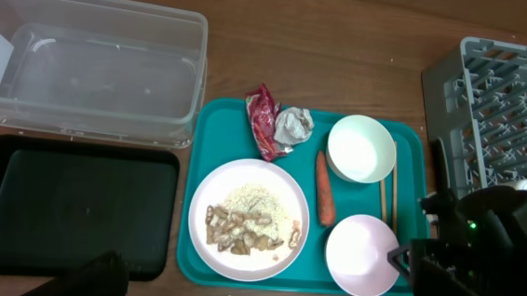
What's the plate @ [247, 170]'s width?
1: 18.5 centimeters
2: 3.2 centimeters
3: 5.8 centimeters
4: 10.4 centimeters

1

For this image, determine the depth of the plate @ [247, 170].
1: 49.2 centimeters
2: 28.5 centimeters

1

